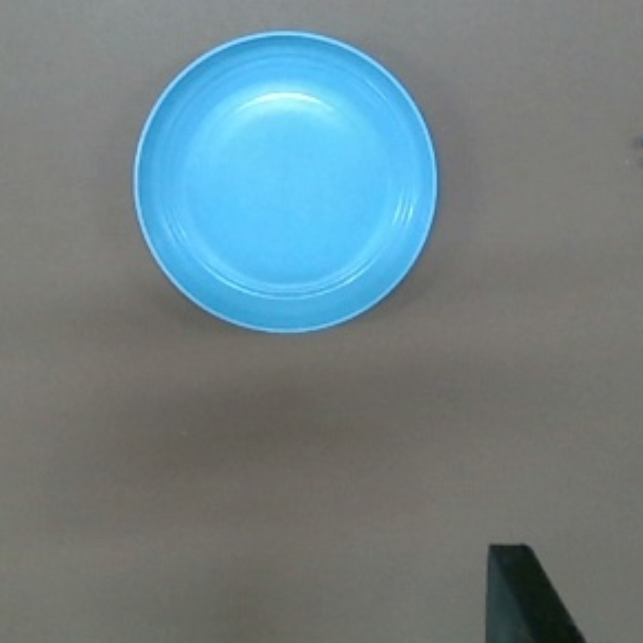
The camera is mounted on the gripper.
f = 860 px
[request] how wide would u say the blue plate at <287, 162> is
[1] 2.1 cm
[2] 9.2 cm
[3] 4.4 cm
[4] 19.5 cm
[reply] 4
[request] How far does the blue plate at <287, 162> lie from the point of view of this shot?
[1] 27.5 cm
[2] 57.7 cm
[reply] 2
